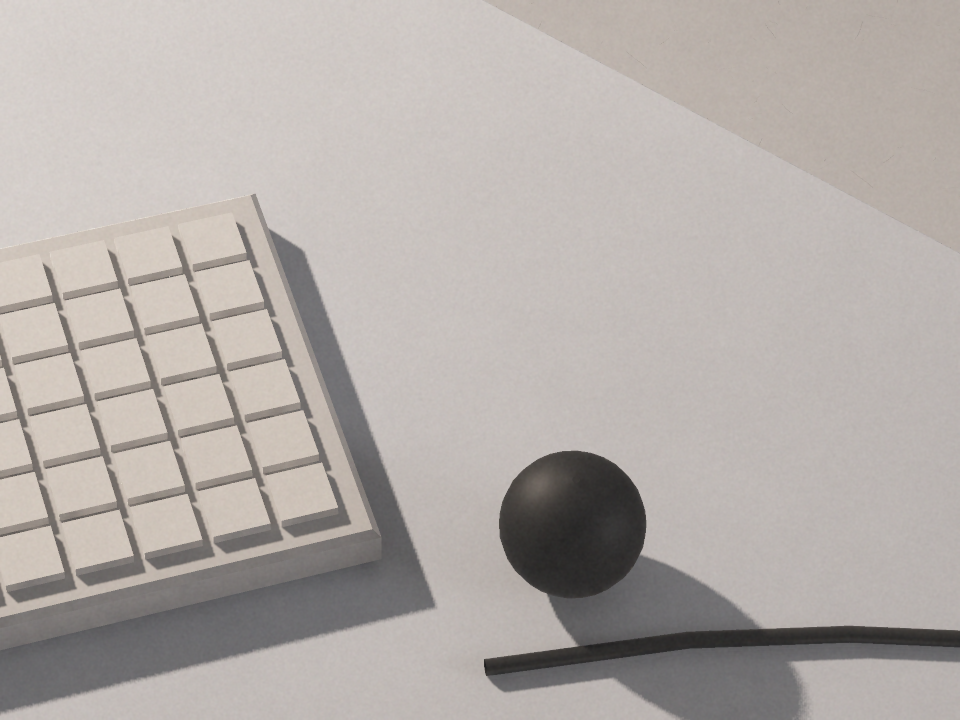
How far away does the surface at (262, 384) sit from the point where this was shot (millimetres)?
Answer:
1001
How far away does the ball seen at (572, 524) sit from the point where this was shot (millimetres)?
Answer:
950
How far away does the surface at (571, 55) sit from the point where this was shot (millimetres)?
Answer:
1108
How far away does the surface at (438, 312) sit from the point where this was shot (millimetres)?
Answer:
1041
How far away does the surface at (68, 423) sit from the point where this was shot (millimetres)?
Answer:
991
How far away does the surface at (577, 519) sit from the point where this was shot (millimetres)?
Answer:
950
